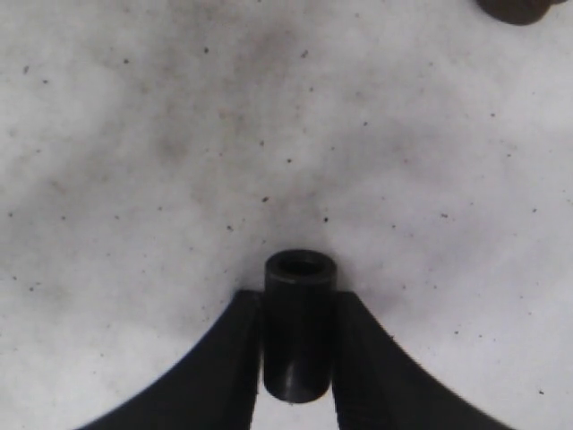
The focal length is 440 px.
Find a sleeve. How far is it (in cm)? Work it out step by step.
Pixel: (299, 336)
Endpoints: (299, 249), (299, 403)
Size in the image = 403 - 249 = 154 px
Physical size ~ 3.7 cm
Distance from the camera = focal length * physical size / size in the image = 440 * 3.7 / 154 = 10.6 cm
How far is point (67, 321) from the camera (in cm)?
11.2
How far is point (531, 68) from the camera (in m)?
0.106
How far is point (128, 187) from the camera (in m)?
0.103
